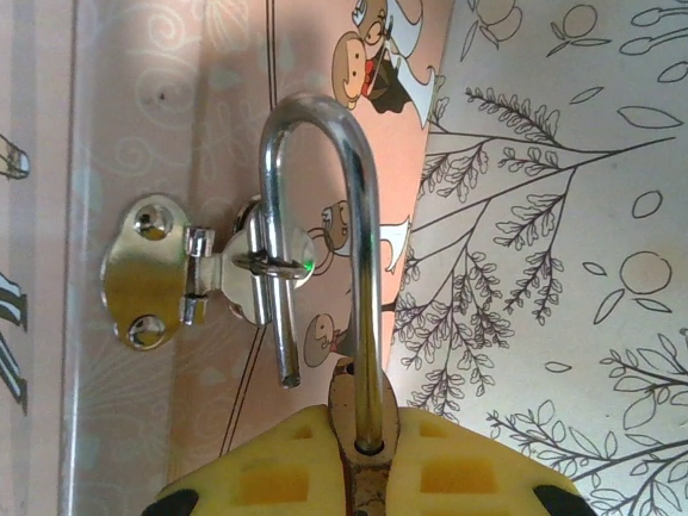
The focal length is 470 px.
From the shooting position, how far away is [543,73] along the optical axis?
10.3 cm

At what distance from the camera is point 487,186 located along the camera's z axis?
11.2 cm

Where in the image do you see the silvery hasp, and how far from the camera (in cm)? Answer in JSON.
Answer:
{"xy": [154, 273], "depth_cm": 7.4}

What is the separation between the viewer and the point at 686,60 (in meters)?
0.09

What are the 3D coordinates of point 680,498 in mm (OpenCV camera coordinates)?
(68, 48, 90)

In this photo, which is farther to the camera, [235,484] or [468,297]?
[468,297]

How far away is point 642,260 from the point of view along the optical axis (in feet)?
0.30

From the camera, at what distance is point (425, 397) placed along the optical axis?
5.00 inches

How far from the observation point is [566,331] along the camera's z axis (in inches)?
4.03

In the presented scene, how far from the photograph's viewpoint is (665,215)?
0.09m

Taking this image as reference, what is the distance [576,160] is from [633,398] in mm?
52

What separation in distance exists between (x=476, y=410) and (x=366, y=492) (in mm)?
52

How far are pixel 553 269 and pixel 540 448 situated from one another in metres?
0.04

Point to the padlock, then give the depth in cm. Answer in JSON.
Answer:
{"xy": [365, 334], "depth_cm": 7.7}

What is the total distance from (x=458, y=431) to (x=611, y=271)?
0.160 ft

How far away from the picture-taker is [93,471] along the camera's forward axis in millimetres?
68

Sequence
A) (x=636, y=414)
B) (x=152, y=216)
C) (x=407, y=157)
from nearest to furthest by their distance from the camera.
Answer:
1. (x=152, y=216)
2. (x=636, y=414)
3. (x=407, y=157)

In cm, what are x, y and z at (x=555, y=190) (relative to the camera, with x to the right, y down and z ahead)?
(4.7, -1.5, 10.2)
